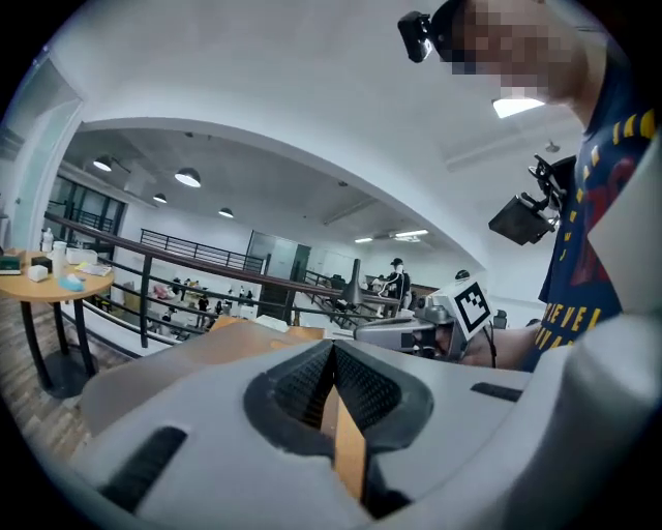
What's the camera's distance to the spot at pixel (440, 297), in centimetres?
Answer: 19.7 cm
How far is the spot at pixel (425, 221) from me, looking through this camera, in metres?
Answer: 1.945 m
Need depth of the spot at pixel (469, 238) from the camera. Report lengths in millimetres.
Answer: 2525 mm
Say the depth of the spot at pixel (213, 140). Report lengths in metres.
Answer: 2.338 m
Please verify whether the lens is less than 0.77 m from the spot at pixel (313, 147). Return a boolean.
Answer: false
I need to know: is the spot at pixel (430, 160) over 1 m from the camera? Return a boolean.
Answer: true
